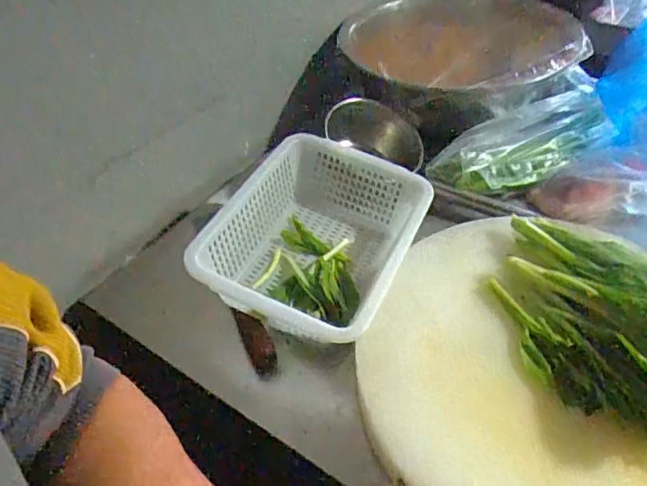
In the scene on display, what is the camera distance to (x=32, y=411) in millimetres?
267

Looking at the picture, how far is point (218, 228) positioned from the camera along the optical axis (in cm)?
64.5

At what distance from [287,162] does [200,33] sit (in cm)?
21.1

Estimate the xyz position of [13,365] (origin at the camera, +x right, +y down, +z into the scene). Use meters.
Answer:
(-0.150, 0.059, 0.258)

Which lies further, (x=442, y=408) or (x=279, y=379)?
(x=279, y=379)

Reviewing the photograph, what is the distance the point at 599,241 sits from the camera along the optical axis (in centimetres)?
63.3

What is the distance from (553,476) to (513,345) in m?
0.135

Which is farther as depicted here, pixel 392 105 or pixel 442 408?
pixel 392 105

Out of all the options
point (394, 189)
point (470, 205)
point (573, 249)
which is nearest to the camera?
point (573, 249)

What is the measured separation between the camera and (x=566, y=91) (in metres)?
0.863

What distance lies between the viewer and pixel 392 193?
0.757 m

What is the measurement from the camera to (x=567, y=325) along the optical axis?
22.80 inches

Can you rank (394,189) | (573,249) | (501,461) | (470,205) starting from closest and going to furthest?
1. (501,461)
2. (573,249)
3. (394,189)
4. (470,205)

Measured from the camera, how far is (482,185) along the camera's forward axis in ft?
2.709

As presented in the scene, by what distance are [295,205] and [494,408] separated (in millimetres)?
404

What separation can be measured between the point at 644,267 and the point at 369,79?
530 mm

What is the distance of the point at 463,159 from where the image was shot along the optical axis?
2.682 ft

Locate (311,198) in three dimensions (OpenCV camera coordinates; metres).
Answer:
(-0.019, -0.066, 0.800)

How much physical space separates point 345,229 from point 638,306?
1.324 ft

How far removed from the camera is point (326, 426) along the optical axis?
2.109 ft

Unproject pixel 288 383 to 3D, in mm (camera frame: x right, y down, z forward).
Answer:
(-43, 174, 665)

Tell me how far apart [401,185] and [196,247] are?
0.297 m
